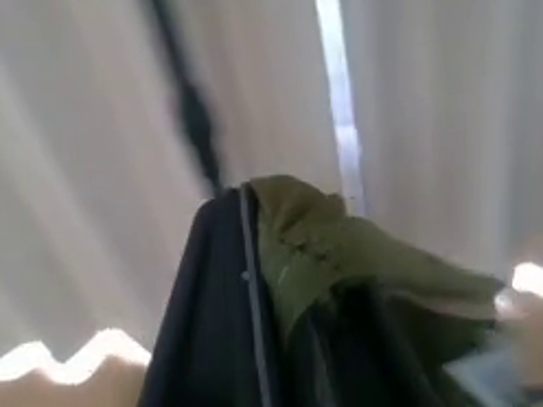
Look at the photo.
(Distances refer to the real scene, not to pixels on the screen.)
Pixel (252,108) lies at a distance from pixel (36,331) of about 640 mm.
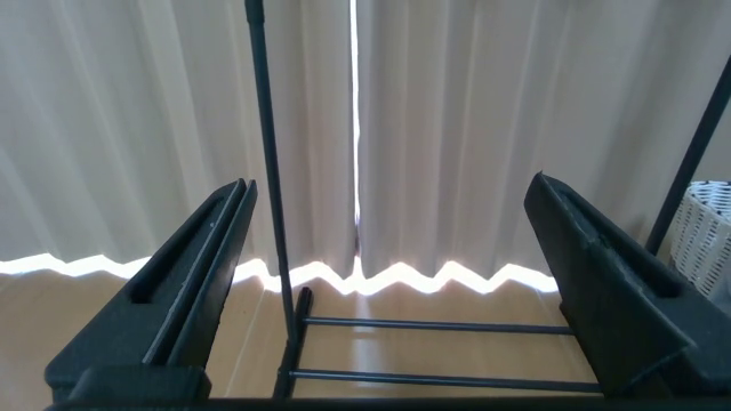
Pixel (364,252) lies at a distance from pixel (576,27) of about 733 mm.
